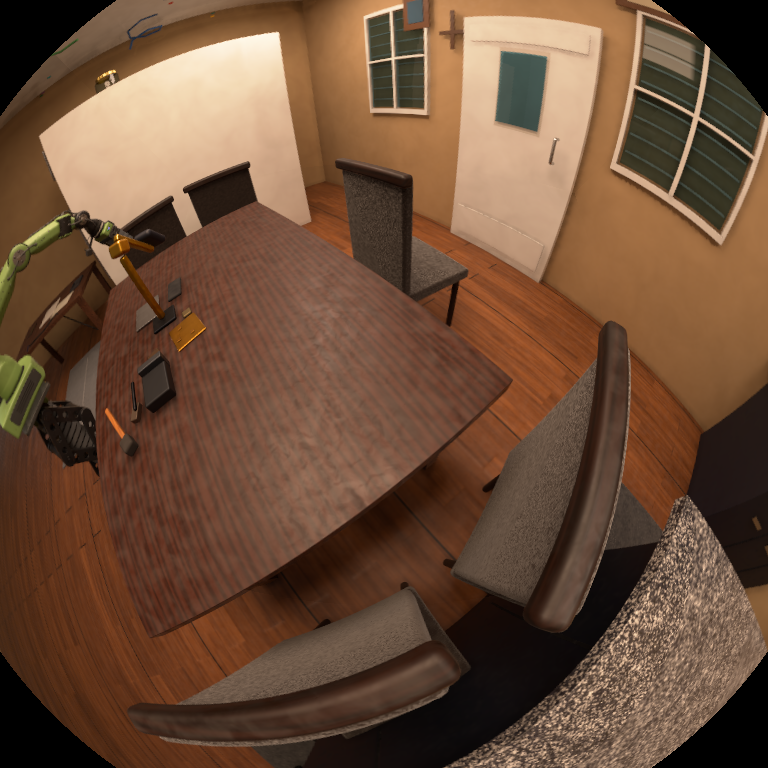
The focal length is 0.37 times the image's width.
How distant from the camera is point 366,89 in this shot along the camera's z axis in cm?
182.8

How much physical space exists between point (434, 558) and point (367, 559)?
0.288 m

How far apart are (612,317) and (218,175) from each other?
9.656 ft

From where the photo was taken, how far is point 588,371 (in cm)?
44.2

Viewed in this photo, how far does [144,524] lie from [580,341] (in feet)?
7.868

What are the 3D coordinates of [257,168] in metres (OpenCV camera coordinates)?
(-1.167, -1.988, 1.883)

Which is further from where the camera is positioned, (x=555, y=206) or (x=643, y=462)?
(x=555, y=206)

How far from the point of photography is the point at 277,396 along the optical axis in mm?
629

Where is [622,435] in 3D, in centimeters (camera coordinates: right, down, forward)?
(30.0, 6.5, 26.2)

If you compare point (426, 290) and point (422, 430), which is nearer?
point (422, 430)

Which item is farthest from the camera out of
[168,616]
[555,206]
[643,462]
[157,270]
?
[555,206]

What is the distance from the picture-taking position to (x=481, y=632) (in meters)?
0.649

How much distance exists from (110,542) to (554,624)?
2.201 m

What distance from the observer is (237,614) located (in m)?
0.876

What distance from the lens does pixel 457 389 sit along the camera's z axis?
0.620 m

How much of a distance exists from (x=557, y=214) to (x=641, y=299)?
0.851 m

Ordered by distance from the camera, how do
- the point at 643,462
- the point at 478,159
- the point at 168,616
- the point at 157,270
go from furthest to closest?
the point at 478,159, the point at 643,462, the point at 157,270, the point at 168,616

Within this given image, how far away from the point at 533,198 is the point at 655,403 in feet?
5.662

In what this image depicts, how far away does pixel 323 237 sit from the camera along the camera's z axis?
2.450m

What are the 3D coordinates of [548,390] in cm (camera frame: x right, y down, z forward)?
(96.0, 3.8, 145.5)

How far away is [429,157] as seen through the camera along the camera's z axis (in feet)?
6.715

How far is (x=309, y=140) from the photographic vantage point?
289.9 centimetres

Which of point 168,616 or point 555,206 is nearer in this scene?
point 168,616
